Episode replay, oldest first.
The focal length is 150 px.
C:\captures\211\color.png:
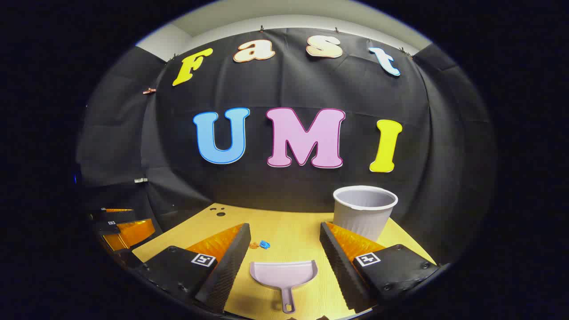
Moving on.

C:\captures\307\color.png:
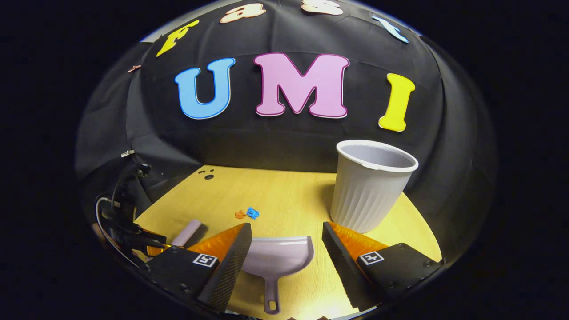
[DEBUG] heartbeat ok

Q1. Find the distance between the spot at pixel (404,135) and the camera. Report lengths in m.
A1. 0.497

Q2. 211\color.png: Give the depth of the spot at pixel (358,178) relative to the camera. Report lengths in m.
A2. 0.664

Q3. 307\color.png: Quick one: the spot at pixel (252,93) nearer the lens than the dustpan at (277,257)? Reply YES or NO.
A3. NO

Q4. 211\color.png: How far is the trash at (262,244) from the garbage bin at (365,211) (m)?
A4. 0.383

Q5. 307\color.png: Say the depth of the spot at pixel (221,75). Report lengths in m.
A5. 0.441

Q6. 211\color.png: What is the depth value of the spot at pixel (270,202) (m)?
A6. 0.749

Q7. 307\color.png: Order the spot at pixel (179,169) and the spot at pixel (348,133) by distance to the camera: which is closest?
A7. spot at pixel (348,133)

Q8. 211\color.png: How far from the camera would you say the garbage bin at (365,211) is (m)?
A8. 0.322

